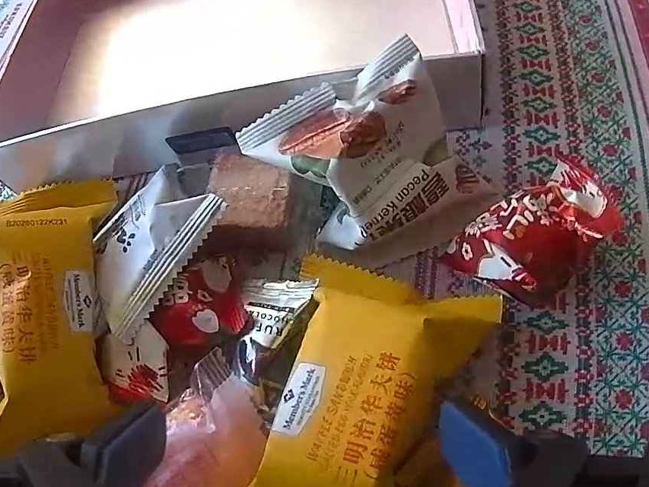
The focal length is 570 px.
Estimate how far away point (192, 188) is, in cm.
26.2
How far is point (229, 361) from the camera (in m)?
0.20
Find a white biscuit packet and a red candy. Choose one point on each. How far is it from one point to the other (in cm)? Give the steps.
White biscuit packet: at (380, 149), depth ~ 19.3 cm
Red candy: at (528, 245), depth ~ 18.2 cm
Gap in the image plane ~ 6.0 cm
Depth gap = 19.3 - 18.2 = 1.1 cm
Total distance = sqrt(gap in the image plane**2 + depth gap**2) = sqrt(6.0**2 + 1.1**2) = 6.1 cm
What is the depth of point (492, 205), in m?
0.22
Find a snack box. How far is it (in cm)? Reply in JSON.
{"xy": [177, 22], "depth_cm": 32.1}
